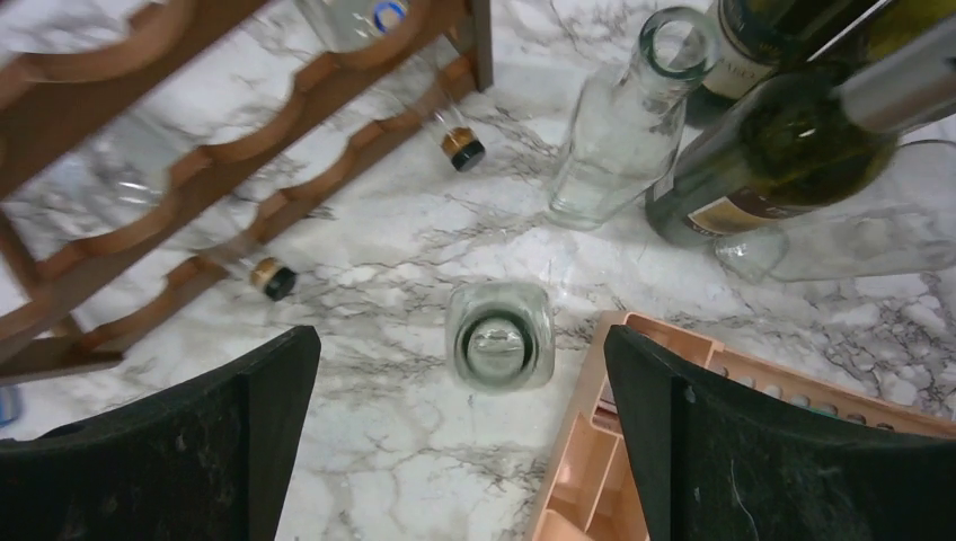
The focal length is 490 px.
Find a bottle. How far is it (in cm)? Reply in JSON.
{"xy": [798, 147], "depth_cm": 23.2}
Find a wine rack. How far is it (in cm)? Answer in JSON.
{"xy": [104, 78], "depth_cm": 19.8}
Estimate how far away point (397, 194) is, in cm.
43.8
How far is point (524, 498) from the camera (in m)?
0.417
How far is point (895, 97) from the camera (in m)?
0.184
